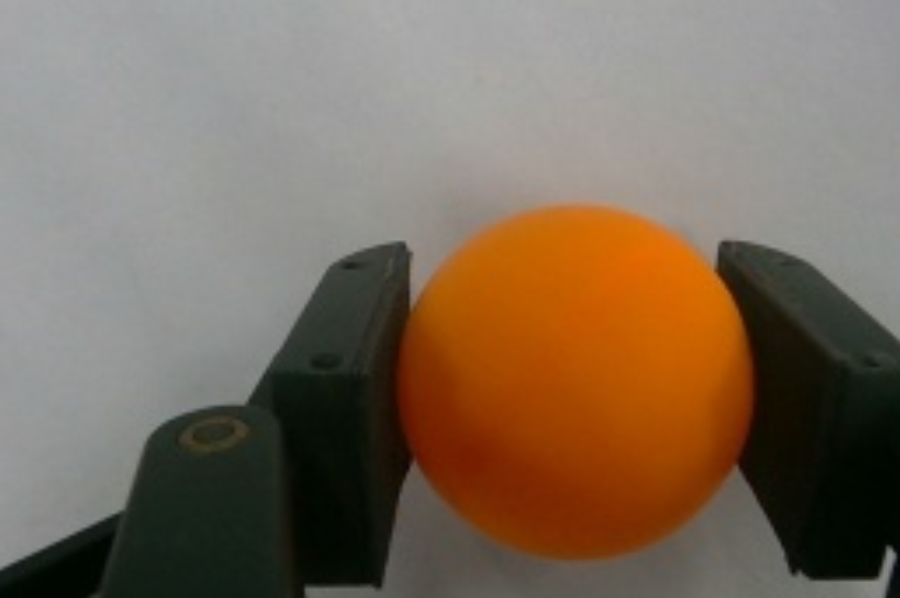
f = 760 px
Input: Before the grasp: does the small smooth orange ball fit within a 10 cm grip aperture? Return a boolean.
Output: True
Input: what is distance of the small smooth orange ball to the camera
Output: 8.1 cm.
